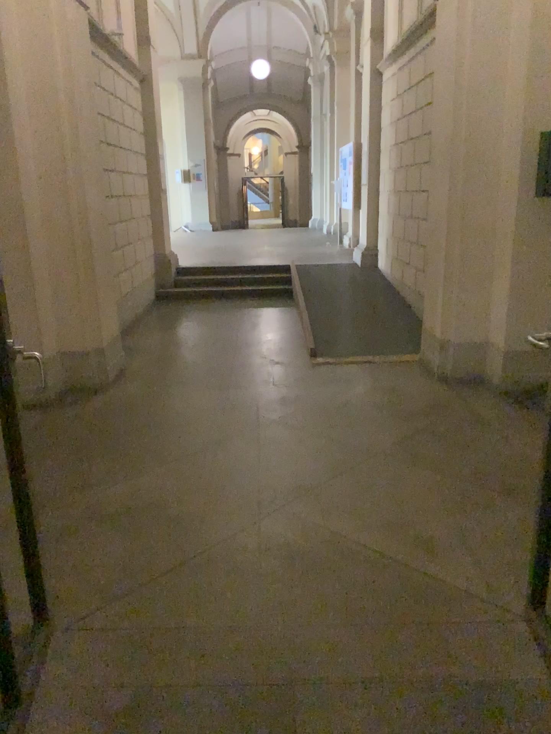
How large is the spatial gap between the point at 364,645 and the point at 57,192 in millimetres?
3641

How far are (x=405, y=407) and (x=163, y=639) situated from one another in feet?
8.45

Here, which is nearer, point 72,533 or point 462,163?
point 72,533

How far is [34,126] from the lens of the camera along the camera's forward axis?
162 inches

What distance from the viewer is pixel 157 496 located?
121 inches

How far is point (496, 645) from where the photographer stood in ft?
6.67

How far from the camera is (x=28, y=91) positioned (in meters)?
4.04

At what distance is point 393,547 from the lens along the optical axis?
8.51 ft

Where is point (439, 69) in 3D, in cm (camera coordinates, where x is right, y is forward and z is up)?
(126, 465, 222)

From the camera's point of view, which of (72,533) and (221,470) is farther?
(221,470)

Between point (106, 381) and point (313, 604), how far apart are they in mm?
3136

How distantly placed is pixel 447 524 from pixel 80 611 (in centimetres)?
159

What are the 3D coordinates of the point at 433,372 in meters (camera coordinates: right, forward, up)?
(1.30, 4.98, -0.11)

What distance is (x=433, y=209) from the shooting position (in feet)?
15.6

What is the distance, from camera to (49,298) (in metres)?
4.42

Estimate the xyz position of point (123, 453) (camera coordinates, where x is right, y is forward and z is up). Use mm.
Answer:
(-891, 3598, -556)

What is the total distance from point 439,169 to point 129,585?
3704 mm

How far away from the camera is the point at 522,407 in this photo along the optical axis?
13.6ft

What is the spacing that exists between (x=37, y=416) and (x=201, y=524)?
1875mm

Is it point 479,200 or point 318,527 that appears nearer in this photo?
point 318,527

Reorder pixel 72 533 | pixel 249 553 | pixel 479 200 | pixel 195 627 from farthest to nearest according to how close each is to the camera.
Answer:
pixel 479 200 > pixel 72 533 > pixel 249 553 > pixel 195 627

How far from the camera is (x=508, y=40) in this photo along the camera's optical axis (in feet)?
13.0

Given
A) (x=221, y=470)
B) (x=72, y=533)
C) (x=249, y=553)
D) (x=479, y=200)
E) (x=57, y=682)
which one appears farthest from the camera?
(x=479, y=200)
